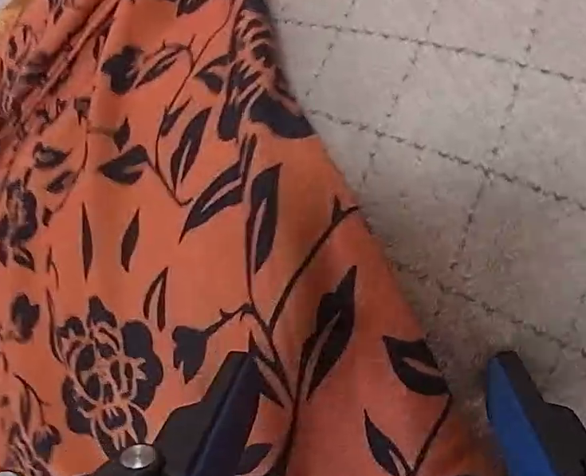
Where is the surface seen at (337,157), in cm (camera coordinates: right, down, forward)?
(1.5, -2.7, 16.3)

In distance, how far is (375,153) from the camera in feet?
0.51

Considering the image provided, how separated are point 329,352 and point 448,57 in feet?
0.34

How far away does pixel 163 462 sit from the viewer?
0.08 metres

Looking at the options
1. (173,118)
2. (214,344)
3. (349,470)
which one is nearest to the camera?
(349,470)

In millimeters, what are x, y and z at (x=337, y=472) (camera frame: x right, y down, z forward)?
(12, 70, 135)

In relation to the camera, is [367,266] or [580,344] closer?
[580,344]

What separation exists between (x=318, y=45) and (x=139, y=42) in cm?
10.8

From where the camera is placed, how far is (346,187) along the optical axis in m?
0.15

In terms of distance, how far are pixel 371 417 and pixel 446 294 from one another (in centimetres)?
4.2

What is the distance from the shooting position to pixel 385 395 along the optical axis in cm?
13.1

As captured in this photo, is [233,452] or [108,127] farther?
[108,127]

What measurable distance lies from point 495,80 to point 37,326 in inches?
9.74

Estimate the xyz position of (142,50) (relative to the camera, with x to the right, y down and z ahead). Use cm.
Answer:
(-8.0, -9.4, 23.0)

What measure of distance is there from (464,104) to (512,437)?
99mm

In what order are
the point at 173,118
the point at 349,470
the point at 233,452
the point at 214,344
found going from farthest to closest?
the point at 173,118 > the point at 214,344 > the point at 349,470 > the point at 233,452

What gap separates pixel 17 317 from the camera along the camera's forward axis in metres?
0.26

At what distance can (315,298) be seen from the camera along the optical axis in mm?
145

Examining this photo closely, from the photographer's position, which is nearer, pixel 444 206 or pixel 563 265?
pixel 563 265

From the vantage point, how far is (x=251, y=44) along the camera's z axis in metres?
0.18

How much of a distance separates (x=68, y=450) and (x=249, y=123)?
17.7cm

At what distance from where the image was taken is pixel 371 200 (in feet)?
0.50

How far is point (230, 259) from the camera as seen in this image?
0.534ft
